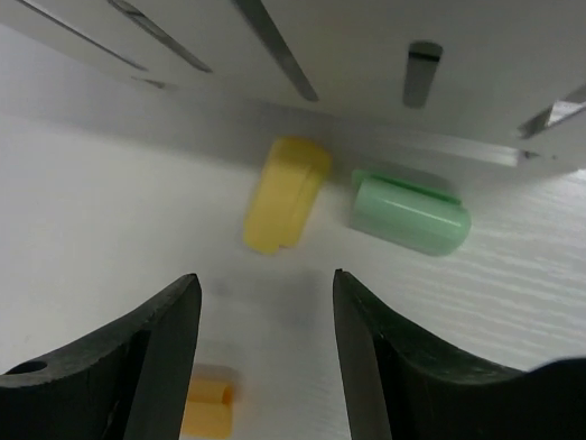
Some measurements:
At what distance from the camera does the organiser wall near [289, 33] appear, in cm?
Somewhere near 8.6 centimetres.
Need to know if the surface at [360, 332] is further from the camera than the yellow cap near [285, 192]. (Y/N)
N
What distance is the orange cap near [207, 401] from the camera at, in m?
Looks like 0.176 metres.
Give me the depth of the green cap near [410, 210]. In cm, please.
About 15.3 centimetres from the camera.
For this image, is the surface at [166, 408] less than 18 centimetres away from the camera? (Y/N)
Y
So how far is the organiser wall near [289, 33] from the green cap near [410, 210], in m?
Close to 0.085 metres.
